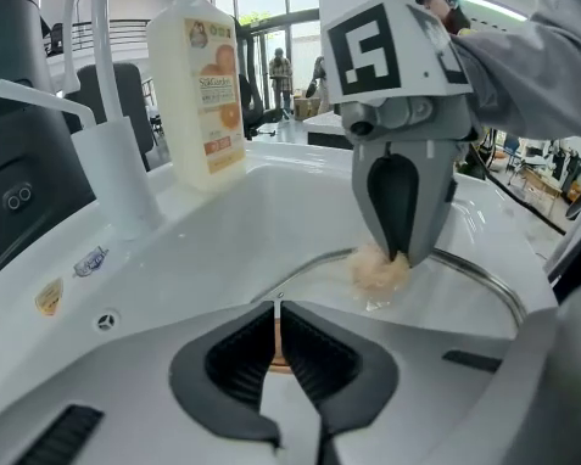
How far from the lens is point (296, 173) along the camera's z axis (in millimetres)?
269

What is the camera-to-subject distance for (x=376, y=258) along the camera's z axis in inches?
6.52

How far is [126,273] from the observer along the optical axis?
13.4cm

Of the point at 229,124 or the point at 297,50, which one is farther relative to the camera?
the point at 297,50

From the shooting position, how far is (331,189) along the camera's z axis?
0.845ft

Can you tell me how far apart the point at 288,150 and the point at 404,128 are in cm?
21.7

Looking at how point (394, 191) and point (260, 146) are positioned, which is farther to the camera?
point (260, 146)

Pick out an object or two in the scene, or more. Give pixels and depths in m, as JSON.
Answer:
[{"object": "tan scrubber", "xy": [380, 267], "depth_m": 0.156}]

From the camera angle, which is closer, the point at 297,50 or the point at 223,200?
the point at 223,200

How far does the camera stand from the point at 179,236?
183mm

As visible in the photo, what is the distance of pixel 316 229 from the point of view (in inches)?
11.49

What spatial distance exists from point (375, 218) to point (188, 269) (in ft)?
0.692

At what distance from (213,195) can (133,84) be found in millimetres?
780

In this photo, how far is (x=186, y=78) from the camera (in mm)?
133

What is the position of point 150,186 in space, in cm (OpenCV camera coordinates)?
(-14.1, -4.4, 15.2)

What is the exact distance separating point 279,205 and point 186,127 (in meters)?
0.180

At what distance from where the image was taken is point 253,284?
290mm

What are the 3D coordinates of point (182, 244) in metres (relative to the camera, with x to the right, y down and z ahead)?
(-0.122, 0.015, 0.187)
